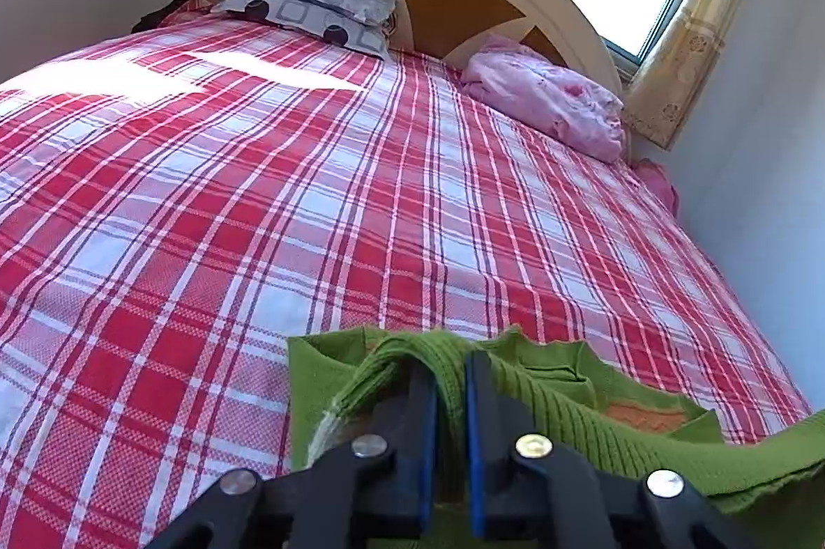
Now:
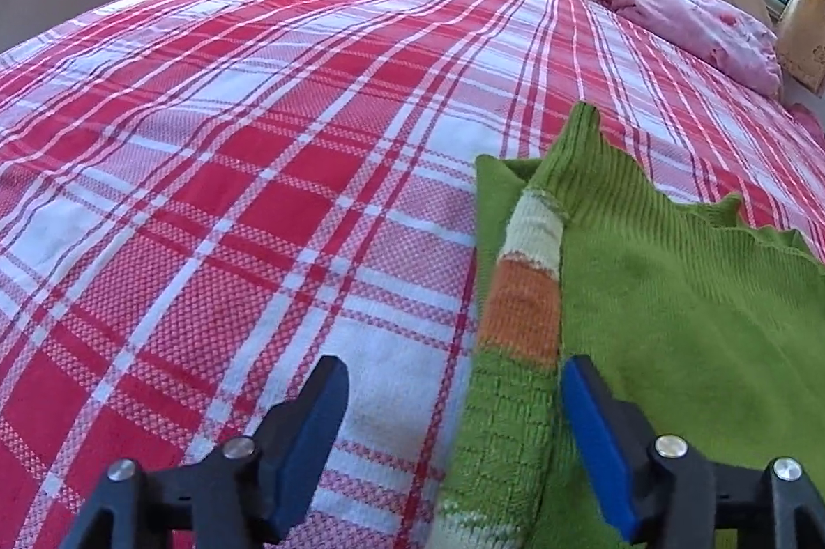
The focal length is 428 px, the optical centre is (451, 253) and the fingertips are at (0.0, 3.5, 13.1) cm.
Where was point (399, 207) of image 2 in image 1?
[232, 385]
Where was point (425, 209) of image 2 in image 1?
[251, 384]
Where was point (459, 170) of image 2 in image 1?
[275, 344]
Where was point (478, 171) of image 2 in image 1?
[289, 347]
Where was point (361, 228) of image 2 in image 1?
[208, 406]
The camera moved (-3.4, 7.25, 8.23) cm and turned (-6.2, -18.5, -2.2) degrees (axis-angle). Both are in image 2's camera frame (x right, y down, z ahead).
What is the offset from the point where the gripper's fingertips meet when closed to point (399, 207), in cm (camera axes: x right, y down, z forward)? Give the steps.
In image 1: (232, 385)
Lens distortion: too large to triangulate
Depth by eye ≈ 19.3 cm
Right of the camera = (x - centre x) · depth / focal length = (399 - 451) · 19.3 / 428 = -2.3 cm
Down from the camera = (y - centre y) · depth / focal length = (207 - 253) · 19.3 / 428 = -2.1 cm
Offset = (right, down, depth) - fingertips = (-2.3, -2.1, 19.3) - (0.0, 3.5, 13.1) = (-2.3, -5.6, 6.2) cm
Would the fingertips close on that exact spot? no
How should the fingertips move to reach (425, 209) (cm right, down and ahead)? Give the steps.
In image 1: (251, 384)
Lens distortion: too large to triangulate
Depth by eye ≈ 19.6 cm
Right of the camera = (x - centre x) · depth / focal length = (425 - 451) · 19.6 / 428 = -1.2 cm
Down from the camera = (y - centre y) · depth / focal length = (209 - 253) · 19.6 / 428 = -2.0 cm
Offset = (right, down, depth) - fingertips = (-1.2, -2.0, 19.6) - (0.0, 3.5, 13.1) = (-1.2, -5.5, 6.5) cm
Would the fingertips close on that exact spot? no
